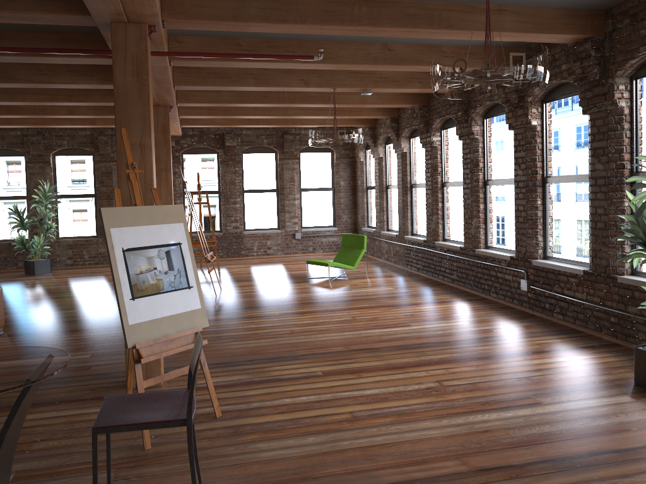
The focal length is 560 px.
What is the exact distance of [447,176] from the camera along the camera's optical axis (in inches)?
386

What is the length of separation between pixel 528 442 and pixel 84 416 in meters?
3.14

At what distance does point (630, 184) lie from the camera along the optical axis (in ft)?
18.6

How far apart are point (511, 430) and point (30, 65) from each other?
273 inches

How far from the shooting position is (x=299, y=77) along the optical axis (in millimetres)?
7941

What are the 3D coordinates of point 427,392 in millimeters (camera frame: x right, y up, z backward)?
(834, -1413, -4462)

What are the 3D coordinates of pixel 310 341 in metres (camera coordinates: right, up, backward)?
(-0.14, -1.37, -6.12)

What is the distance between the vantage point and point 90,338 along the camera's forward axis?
21.3ft

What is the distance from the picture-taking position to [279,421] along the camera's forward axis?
3990 millimetres

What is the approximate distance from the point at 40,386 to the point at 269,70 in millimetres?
4918

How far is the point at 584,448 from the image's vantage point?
345 centimetres

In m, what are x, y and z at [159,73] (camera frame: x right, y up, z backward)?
(-1.93, 1.68, -6.58)

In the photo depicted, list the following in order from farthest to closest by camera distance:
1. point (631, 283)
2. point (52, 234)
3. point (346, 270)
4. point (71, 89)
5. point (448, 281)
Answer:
point (52, 234)
point (346, 270)
point (448, 281)
point (71, 89)
point (631, 283)

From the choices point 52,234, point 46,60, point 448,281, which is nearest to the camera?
point 46,60

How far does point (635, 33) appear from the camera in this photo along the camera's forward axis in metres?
5.29

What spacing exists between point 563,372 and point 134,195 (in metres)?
3.85

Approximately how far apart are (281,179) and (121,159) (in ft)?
31.8

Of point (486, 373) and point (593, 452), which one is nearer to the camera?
point (593, 452)

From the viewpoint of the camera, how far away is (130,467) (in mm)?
3366

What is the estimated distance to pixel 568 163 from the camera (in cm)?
665

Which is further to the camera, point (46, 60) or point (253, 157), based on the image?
point (253, 157)

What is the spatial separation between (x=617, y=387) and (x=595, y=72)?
3121 millimetres
